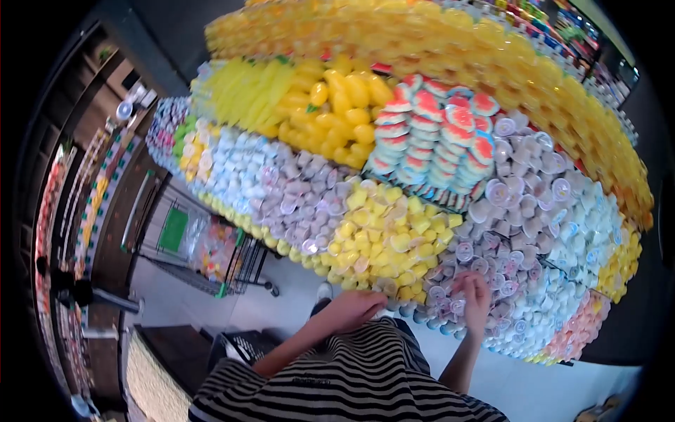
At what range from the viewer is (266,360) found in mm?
378

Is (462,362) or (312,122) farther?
(312,122)

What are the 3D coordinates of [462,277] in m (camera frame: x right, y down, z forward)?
(0.245, 0.120, 0.395)

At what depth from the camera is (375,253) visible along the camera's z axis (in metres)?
0.58

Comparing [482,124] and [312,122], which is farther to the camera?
[312,122]

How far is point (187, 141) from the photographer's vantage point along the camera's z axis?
27.91 inches

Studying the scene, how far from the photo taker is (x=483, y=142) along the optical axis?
0.37m

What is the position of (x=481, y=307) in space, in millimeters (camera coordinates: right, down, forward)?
(274, 176, 349)

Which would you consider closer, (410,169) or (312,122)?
(410,169)

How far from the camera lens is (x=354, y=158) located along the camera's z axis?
0.52 m

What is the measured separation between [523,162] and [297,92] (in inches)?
23.05

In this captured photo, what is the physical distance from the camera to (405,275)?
0.56 meters

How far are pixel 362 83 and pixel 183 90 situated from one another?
105.4 cm

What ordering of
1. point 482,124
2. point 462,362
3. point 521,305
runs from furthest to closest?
1. point 521,305
2. point 482,124
3. point 462,362

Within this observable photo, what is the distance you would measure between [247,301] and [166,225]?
2.752 feet

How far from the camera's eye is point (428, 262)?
1.801 ft

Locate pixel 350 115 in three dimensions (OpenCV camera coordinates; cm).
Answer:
(1.1, -23.3, 44.1)

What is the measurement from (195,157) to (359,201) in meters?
0.70

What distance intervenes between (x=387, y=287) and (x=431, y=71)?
59.1 cm

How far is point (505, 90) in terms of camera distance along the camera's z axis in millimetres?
355

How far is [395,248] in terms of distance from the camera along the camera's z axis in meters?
0.52

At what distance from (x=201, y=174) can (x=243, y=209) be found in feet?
0.85

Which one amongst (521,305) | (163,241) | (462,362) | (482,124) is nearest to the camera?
(462,362)
